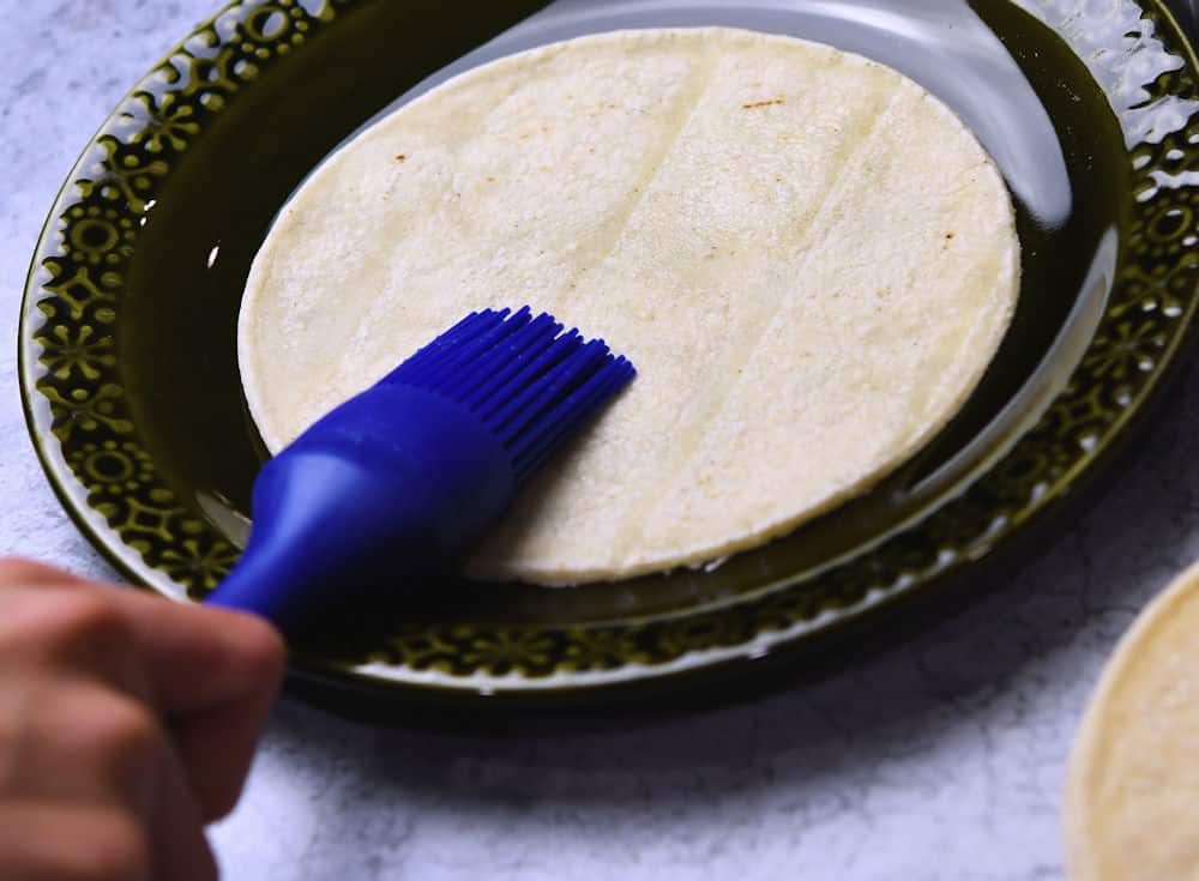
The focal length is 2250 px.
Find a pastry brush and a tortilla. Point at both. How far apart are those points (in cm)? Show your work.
Pastry brush: pixel (417, 465), depth ≈ 38.9 cm
Tortilla: pixel (666, 257), depth ≈ 44.8 cm
Offset in the image plane ≈ 6.1 cm
Depth offset = 44.8 − 38.9 = 5.9 cm
Distance = √(offset in the image plane² + depth offset²) = √(6.1² + 5.9²) = 8.5 cm
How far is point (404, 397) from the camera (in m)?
0.403
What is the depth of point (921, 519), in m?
0.382
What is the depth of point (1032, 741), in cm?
37.1
